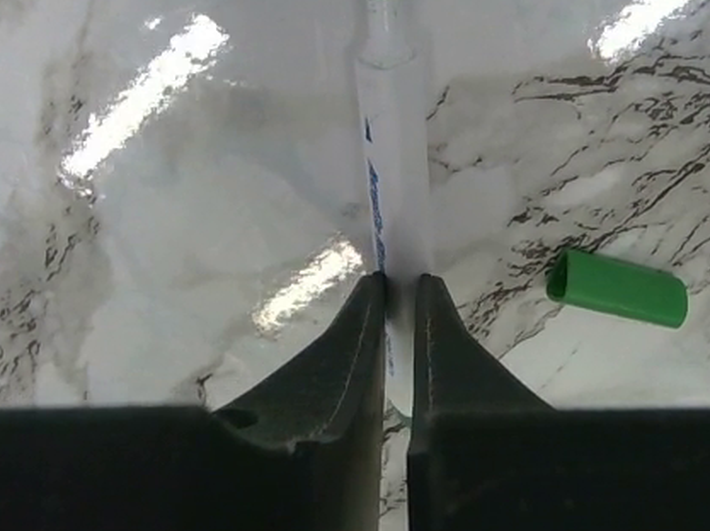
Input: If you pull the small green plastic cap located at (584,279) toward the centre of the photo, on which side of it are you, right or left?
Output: left
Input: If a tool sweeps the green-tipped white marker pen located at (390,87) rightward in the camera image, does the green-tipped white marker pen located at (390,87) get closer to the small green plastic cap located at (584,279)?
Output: yes
